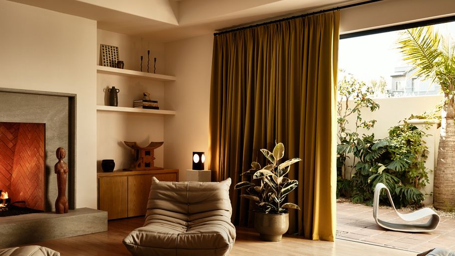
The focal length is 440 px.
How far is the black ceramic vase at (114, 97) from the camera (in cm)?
599.6
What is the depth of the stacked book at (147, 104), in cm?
630.1
